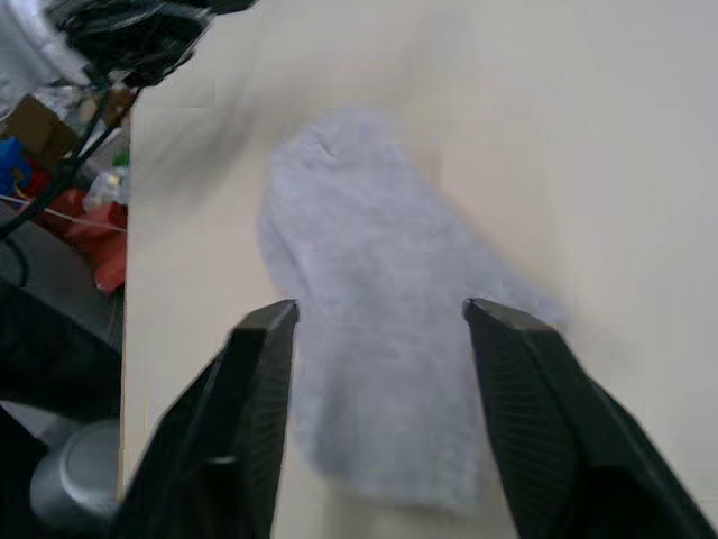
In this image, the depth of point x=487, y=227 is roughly 0.180 meters.
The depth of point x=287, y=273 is 0.221 meters.
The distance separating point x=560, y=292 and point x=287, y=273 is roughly 0.126 meters.
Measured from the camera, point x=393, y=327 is 0.170 meters away.
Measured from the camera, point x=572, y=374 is 0.066 meters away.
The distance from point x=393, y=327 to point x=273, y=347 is 0.097 meters.
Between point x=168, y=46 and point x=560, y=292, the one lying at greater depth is point x=168, y=46.
